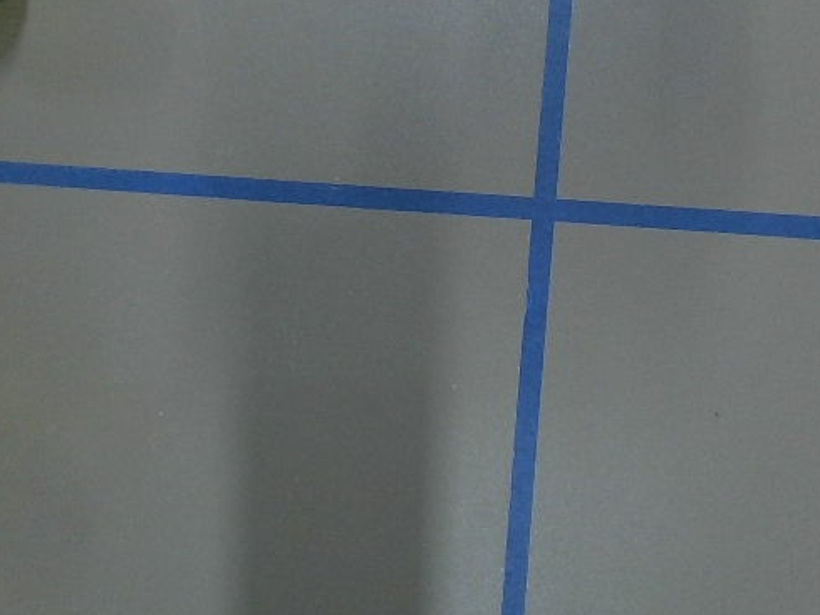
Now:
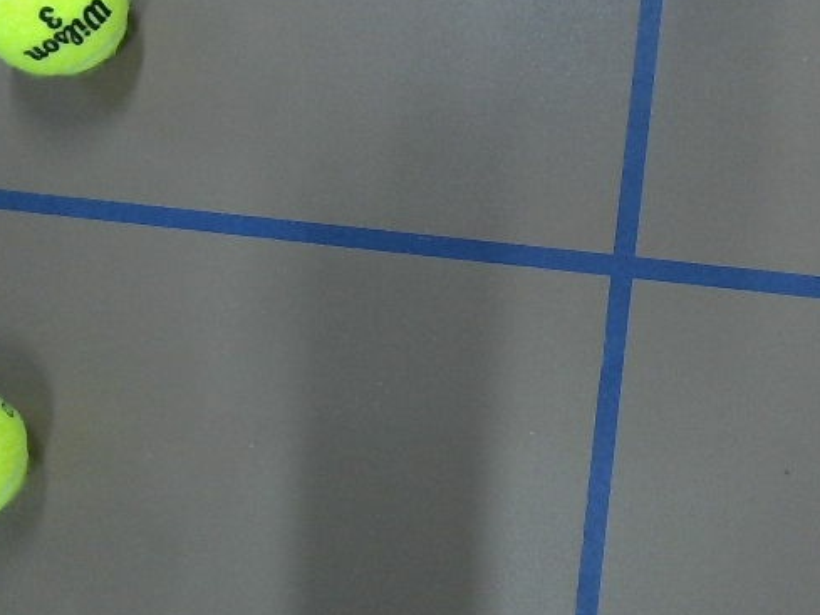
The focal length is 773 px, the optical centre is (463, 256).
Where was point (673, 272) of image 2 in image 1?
[596, 213]
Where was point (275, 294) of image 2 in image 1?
[180, 252]
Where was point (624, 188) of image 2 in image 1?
[543, 128]
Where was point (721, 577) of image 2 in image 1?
[654, 525]
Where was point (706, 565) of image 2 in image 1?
[639, 514]
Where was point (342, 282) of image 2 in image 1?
[251, 237]
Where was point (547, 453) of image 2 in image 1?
[472, 407]
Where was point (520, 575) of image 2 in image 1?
[449, 534]
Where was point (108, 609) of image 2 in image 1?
[17, 591]
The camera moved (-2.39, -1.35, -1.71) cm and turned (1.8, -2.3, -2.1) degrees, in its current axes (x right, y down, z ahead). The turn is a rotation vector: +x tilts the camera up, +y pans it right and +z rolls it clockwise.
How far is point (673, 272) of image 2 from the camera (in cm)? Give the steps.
Match in image 1: (596, 213)
Lens distortion: small
With the camera's turn undone = (596, 213) rotated by (-1.8, 2.3, 2.1) degrees = (629, 243)
Parallax in x = 629 - 673 = -44 px
Pixels from centre = 629 - 463 = 166 px
Depth = (focal length · move right - pixels from centre · move ahead) / parallax = (773 · (-2.39) - 166 · (-1.71)) / (-44) = (-1847.47 - (-283.86)) / (-44) = -1563.61 / (-44) = 35.5 cm
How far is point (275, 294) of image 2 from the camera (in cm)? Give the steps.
Match in image 1: (180, 252)
Lens distortion: small
With the camera's turn undone = (180, 252) rotated by (-1.8, 2.3, 2.1) degrees = (215, 267)
Parallax in x = 215 - 275 = -60 px
Pixels from centre = 215 - 463 = -248 px
Depth = (focal length · move right - pixels from centre · move ahead) / parallax = (773 · (-2.39) - (-248) · (-1.71)) / (-60) = (-1847.47 - 424.08) / (-60) = -2271.55 / (-60) = 37.9 cm
